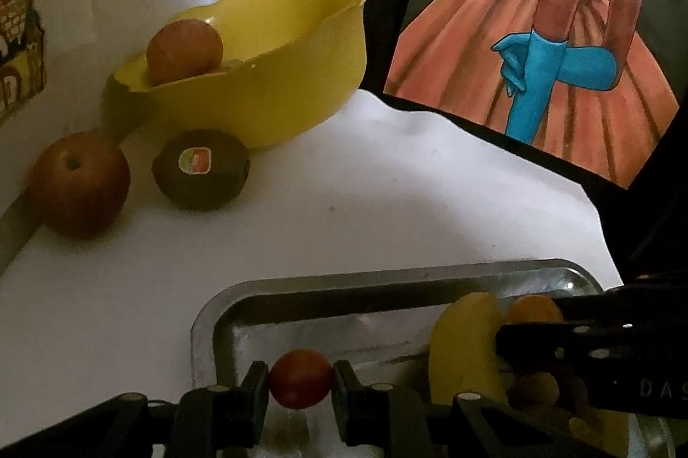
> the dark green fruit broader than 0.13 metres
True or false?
false
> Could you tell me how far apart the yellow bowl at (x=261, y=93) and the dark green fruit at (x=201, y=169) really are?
roughly 0.062 metres
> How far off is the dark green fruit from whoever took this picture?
roughly 0.241 metres
